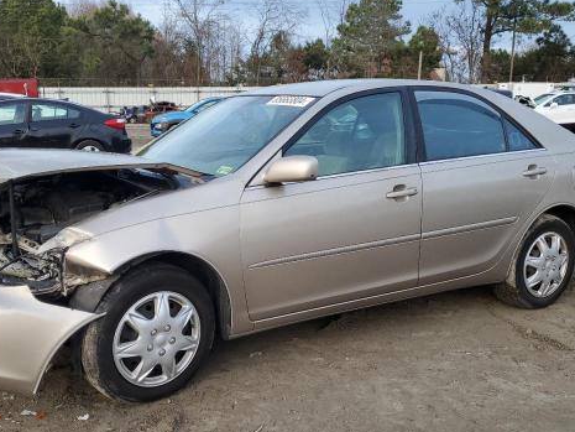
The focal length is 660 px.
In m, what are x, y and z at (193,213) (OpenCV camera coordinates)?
(-0.47, -0.01, 3.31)

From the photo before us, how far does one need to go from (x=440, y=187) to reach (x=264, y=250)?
1283mm

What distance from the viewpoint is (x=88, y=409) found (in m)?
3.27

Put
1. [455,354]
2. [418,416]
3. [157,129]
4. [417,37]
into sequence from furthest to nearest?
[417,37]
[157,129]
[455,354]
[418,416]

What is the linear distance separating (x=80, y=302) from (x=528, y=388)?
93.1 inches

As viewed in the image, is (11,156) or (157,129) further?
(157,129)

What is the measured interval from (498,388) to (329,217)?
4.24 ft

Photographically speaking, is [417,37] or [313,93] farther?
[417,37]

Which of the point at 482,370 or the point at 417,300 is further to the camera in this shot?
the point at 417,300

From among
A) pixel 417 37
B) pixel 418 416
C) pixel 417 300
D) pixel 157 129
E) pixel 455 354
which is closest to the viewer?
pixel 418 416

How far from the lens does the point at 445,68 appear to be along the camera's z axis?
43.2m

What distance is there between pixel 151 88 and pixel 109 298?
40.9m

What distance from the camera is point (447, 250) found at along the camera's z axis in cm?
419

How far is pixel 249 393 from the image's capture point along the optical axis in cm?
347

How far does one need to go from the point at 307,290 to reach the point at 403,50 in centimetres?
4303

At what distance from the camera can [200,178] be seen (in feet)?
11.7

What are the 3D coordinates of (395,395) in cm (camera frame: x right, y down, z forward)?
(56, 94, 344)

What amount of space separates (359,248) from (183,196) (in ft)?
3.51

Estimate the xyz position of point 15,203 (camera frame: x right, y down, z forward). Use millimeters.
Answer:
(-1537, -69, 3732)

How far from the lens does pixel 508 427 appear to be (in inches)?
123

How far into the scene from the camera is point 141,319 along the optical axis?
10.4 ft

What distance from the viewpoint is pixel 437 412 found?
326 centimetres

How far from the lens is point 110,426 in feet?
10.2
